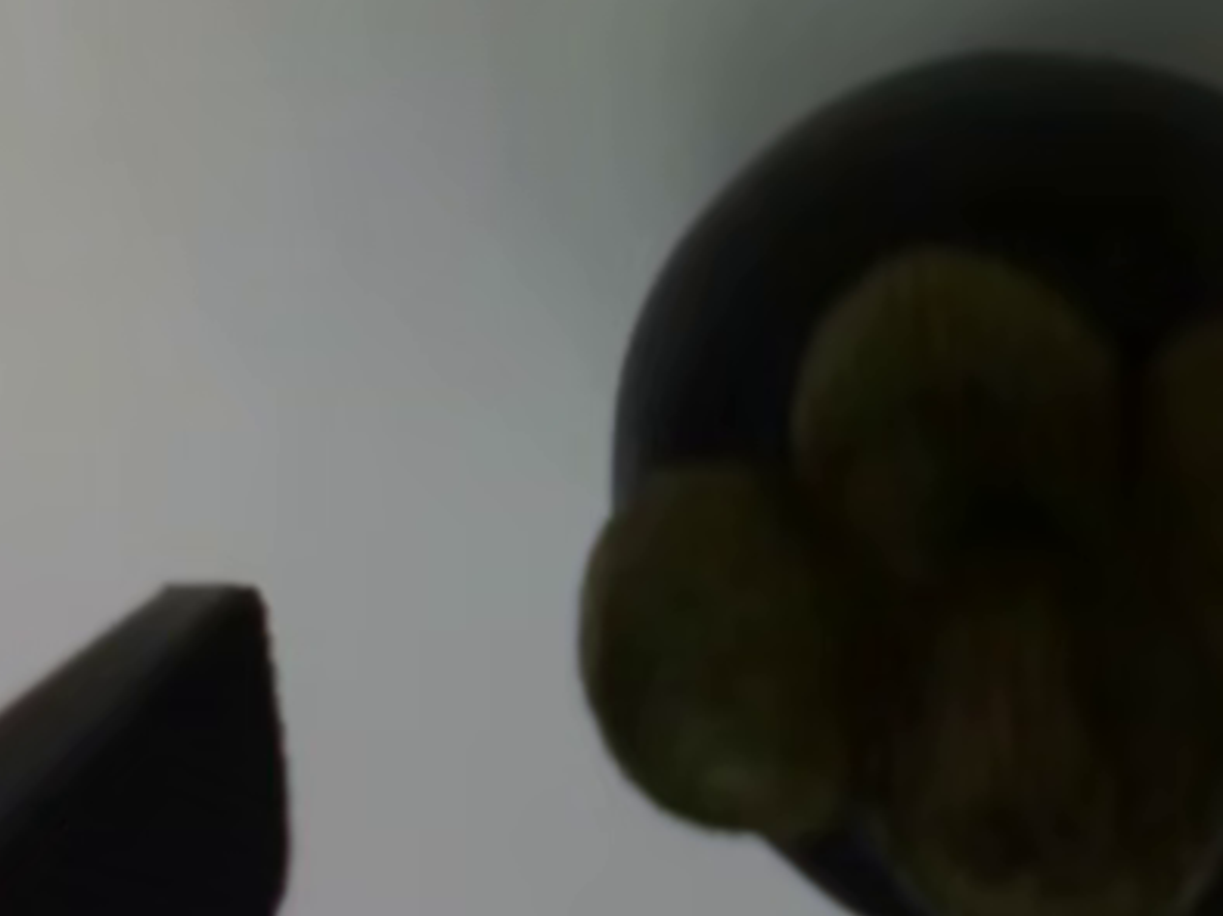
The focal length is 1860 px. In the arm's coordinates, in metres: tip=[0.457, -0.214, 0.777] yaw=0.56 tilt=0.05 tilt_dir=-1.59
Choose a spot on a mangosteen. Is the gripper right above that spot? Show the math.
Mangosteen: pixel (1050, 495)
Spot straight below the gripper: (930, 636)
Error right in the picture ≈ 0.007 m
Error up in the picture ≈ 0.006 m
Picture right, in the arm's axes = (cos(yaw), sin(yaw)) = (cos(0.56), sin(0.56)) = (0.847, 0.531)
Picture up, in the arm's axes = (-sin(yaw), cos(yaw)) = (-0.531, 0.847)
Move = error right × picture right + error up × picture up = 0.007 × (0.847, 0.531) + 0.006 × (-0.531, 0.847) = (0.003, 0.009) m
New position = tip + move = (0.457, -0.214) + (0.003, 0.009) = (0.460, -0.205) m
Length of the move = √(0.003² + 0.009²) = 0.009 m
Lined up (within 0.02 m)? 0.009 < 0.02, so yes
